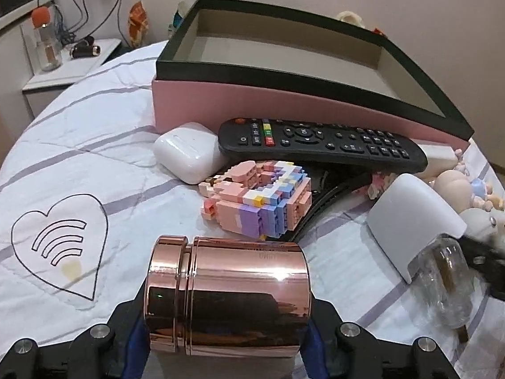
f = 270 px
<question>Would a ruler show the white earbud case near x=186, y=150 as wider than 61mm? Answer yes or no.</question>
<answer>No</answer>
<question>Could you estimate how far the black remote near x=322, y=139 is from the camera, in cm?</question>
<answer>I'd say 16cm.</answer>
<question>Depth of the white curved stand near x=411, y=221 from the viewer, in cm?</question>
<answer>It's 13cm away.</answer>
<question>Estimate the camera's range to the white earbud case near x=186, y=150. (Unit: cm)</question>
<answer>Approximately 16cm.</answer>
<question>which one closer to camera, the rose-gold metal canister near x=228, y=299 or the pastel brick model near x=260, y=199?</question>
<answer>The rose-gold metal canister, it seems.</answer>
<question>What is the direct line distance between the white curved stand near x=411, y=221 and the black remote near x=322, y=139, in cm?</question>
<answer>~7cm</answer>
